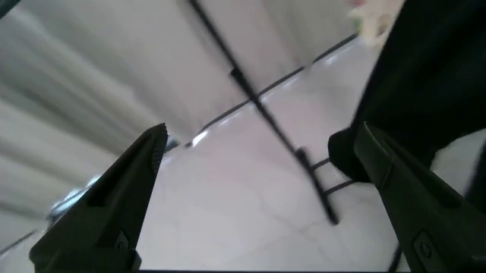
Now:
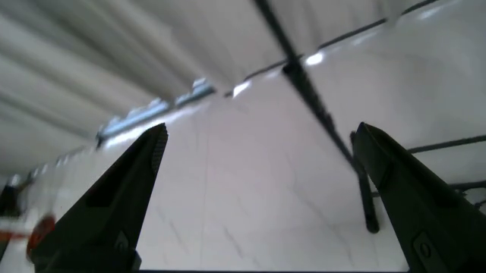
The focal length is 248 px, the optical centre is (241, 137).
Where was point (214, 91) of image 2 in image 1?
[176, 145]
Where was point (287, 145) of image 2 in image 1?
[248, 174]
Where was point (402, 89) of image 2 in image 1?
[327, 111]
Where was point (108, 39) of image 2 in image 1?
[74, 103]
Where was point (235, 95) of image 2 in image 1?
[195, 144]
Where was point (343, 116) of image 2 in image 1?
[289, 140]
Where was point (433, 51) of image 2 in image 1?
[340, 83]
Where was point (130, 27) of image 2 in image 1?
[96, 91]
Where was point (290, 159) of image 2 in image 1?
[253, 185]
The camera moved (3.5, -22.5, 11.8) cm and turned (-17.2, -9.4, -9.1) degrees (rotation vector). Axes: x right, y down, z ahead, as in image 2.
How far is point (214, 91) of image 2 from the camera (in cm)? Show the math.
Match in image 1: (176, 145)
Lens distortion: small
With the camera's turn undone = (176, 145) rotated by (17.2, 9.4, 9.1) degrees = (222, 62)
Shift in y = 62 - 91 = -29 px
Pixels from centre = 62 - 137 = -75 px
Depth = (focal length * move down - pixels from centre * move ahead) / shift = (248 * (-22.5) - (-75) * 11.8) / (-29) = (-5580 - (-885)) / (-29) = -4695 / (-29) = 161.9 cm
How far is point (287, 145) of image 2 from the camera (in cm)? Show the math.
Match in image 1: (248, 174)
Lens distortion: small
With the camera's turn undone = (248, 174) rotated by (17.2, 9.4, 9.1) degrees = (289, 103)
Shift in y = 103 - 145 = -42 px
Pixels from centre = 103 - 137 = -34 px
Depth = (focal length * move down - pixels from centre * move ahead) / shift = (248 * (-22.5) - (-34) * 11.8) / (-42) = (-5580 - (-401.2)) / (-42) = -5178.8 / (-42) = 123.3 cm
